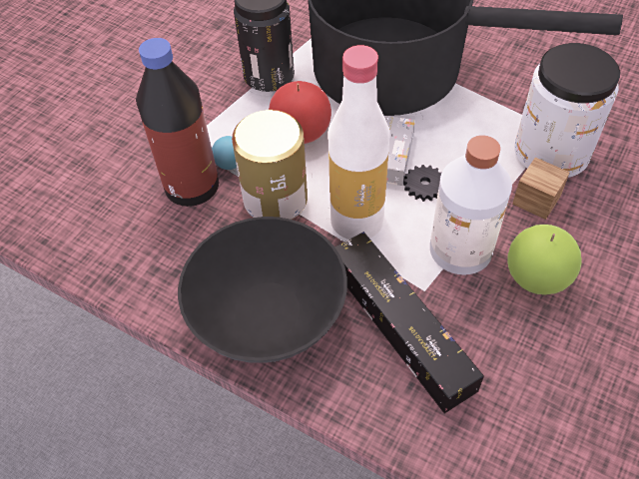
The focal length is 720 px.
**Along the viewing direction, how far away is the pot at pixel [423, 60] in centimeters? Round it. Tell me briefly.**
Estimated at 84cm.

**Which of pixel [20, 146] and the bowl at pixel [263, 289] is the camera farther from? Tell me briefly.**
Pixel [20, 146] is the more distant one.

**If you measured straight from the pot at pixel [423, 60] to pixel [376, 260] with a ruler, what would you get in centimeters? Round it. Tell me briefly.**
They're about 26cm apart.

**Is it pixel [519, 78] or the can at pixel [271, 164] that's farther from the camera? Tell me briefly.**
My answer is pixel [519, 78].

**Length of the straight line joining the can at pixel [271, 164] and pixel [519, 78] in centimeters? Round it. Tell me briefly.**
About 40cm, straight-line.

**what depth is the bottle at pixel [176, 127] at
Measure in centimeters. Round it. Tell me briefly.**
Approximately 72cm.

**Is pixel [376, 260] in excess of 57cm from the lens? Write 1 for yes and 0 for no.**
1

